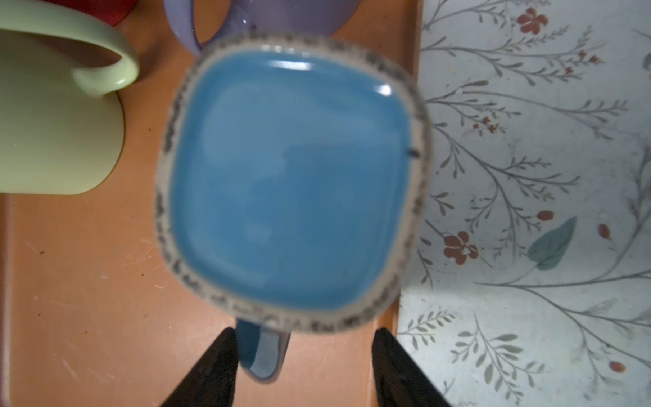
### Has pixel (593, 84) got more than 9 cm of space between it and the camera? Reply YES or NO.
YES

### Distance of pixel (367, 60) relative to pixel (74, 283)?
~22.2 cm

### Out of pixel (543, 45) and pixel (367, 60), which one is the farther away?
pixel (543, 45)

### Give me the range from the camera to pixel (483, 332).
~15.0 cm

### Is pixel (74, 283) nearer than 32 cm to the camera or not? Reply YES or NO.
YES

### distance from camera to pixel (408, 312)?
~15.1 cm

